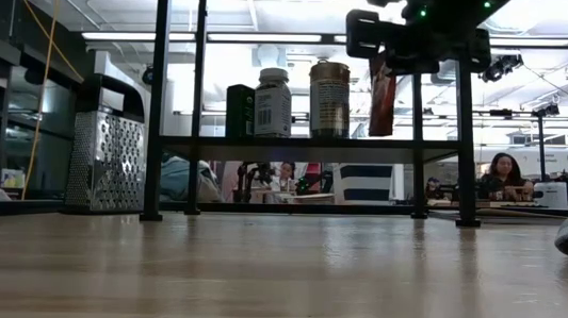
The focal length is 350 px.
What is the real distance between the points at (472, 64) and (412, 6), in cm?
10.3
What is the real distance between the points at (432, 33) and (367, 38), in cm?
6.7
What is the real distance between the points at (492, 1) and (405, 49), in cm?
11.4
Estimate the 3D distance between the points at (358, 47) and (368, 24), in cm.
3.0
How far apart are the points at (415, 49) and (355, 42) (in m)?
0.07
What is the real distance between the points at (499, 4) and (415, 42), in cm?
9.1
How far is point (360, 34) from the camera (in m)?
0.38
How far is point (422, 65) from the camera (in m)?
0.43
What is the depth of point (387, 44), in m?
0.41
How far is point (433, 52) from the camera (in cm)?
38.4
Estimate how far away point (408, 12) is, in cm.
38.9
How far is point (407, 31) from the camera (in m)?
0.39
